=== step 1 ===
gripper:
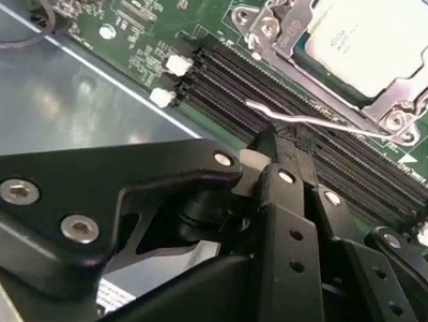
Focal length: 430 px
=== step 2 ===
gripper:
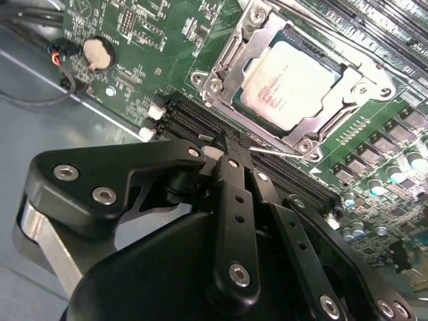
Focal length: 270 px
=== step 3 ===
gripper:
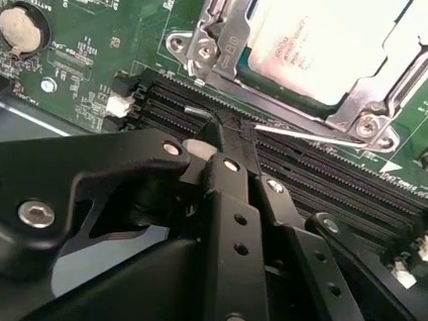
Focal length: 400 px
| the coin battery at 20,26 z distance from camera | 16.7 cm |
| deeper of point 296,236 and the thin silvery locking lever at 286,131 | the thin silvery locking lever at 286,131 |
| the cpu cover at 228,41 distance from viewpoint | 15.0 cm |
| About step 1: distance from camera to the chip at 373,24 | 16.2 cm |
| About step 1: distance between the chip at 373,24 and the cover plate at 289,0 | 3.5 cm |
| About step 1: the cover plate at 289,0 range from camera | 17.0 cm |
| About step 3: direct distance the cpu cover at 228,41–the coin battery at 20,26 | 9.1 cm |
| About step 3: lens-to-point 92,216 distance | 9.5 cm |
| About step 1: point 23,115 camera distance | 18.4 cm |
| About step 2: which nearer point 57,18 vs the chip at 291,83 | the chip at 291,83 |
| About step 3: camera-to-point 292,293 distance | 8.9 cm |
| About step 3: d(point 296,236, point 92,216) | 5.0 cm |
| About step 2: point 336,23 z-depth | 13.2 cm |
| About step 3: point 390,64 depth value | 14.0 cm |
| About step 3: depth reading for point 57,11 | 16.6 cm |
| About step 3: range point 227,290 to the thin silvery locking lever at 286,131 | 10.9 cm |
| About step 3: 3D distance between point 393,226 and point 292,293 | 11.7 cm |
